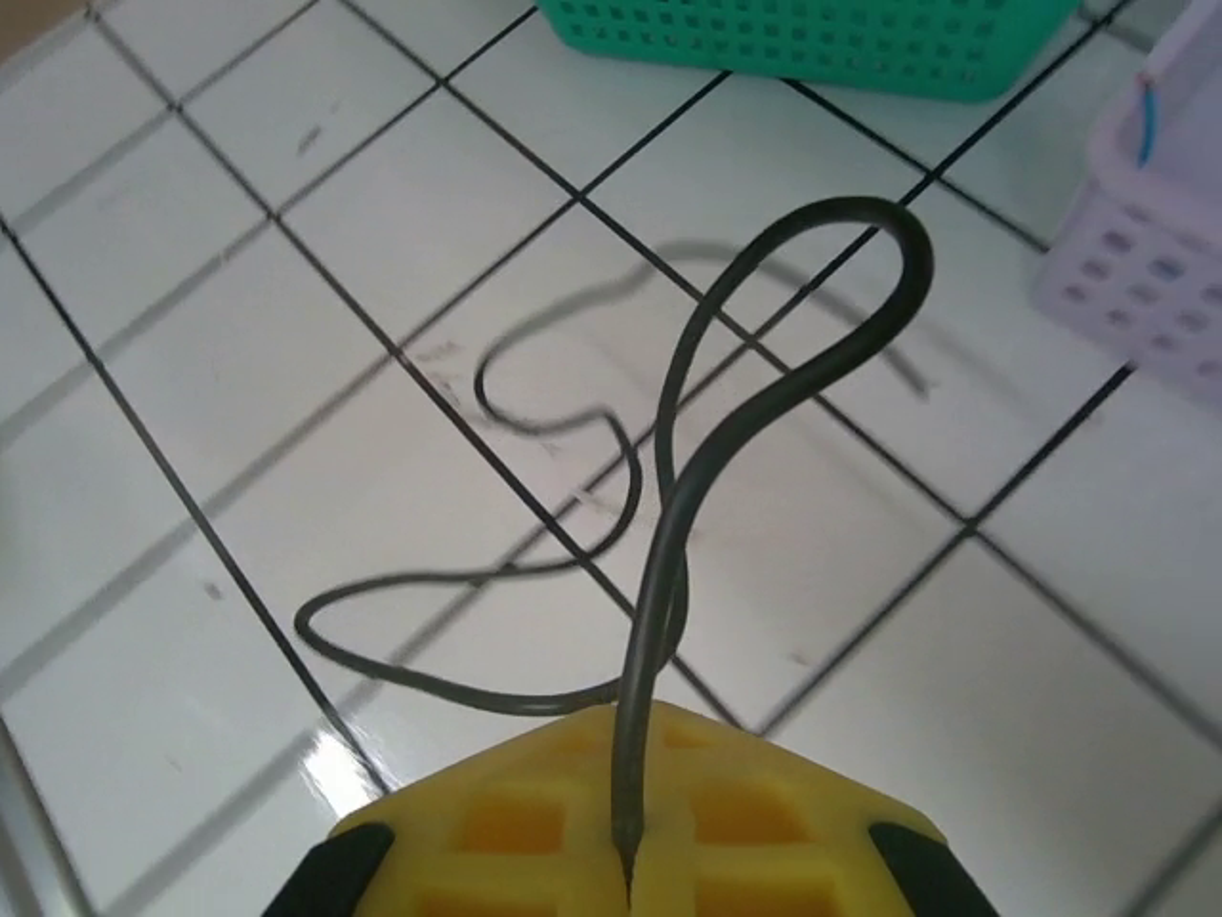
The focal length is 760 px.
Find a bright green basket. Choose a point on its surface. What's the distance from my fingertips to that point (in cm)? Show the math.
Where the fingertips would meet: at (627, 744), depth ≈ 9.3 cm
Bright green basket: at (948, 48), depth ≈ 27.3 cm
Forward = object depth - fingertip depth = 27.3 - 9.3 = 18.0 cm
Right of the fingertips ≈ 12.2 cm
Down from the fingertips ≈ -18.7 cm
Total distance = √(forward² + right² + down²) = √(18.0² + 12.2² + (-18.7)²) = 28.7 cm
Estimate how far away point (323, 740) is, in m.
0.256
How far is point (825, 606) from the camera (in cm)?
24.5
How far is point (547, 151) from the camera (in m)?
0.327
